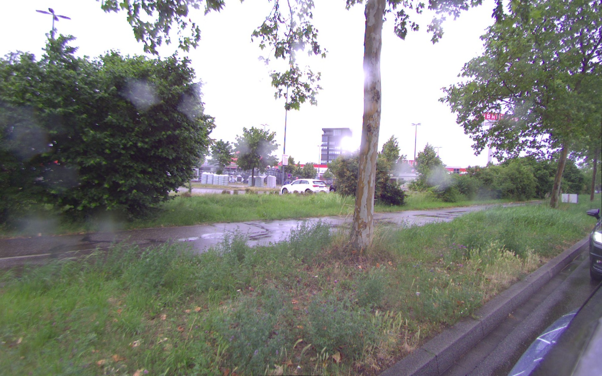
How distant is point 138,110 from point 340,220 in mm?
6047

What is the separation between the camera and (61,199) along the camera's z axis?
7.70 m

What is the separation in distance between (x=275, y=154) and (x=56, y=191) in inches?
1225

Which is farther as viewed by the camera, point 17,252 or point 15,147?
point 15,147

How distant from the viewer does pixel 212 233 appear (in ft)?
26.0

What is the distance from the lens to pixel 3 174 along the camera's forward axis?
23.1 feet

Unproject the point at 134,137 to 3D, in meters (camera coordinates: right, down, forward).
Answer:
(-4.17, -1.16, 8.03)

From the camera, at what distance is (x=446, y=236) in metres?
7.57

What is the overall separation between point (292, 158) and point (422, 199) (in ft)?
116

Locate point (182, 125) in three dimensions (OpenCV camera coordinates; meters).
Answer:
(-3.17, -1.57, 8.64)

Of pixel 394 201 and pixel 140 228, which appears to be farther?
pixel 394 201

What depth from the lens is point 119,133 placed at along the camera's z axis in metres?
8.02

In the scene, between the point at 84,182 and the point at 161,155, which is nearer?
the point at 161,155

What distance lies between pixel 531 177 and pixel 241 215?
106ft

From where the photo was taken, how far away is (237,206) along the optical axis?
14.5 metres

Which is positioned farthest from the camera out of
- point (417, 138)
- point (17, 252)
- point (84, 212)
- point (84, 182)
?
point (417, 138)

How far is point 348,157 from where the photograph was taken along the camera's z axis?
18280 millimetres

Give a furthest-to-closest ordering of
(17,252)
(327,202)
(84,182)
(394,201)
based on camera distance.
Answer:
(394,201)
(327,202)
(84,182)
(17,252)

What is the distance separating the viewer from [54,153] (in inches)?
307

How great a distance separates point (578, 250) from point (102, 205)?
11765mm

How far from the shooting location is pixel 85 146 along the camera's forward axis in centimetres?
795

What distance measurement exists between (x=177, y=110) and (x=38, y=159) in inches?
156

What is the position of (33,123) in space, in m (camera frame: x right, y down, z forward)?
(-6.15, -1.36, 7.25)
